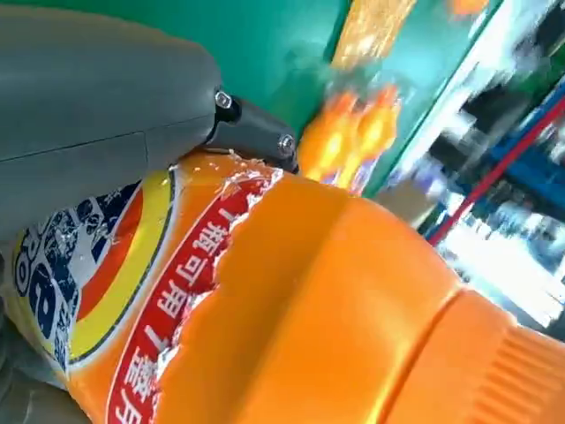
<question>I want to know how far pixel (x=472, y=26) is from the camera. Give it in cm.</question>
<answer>62.6 cm</answer>
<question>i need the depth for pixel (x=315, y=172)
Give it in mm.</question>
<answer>472 mm</answer>
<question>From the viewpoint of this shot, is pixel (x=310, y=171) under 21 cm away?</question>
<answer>Nope</answer>
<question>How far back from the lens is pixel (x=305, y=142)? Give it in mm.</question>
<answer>461 mm</answer>
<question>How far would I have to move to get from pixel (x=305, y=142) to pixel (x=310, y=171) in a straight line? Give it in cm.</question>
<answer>3.6 cm</answer>
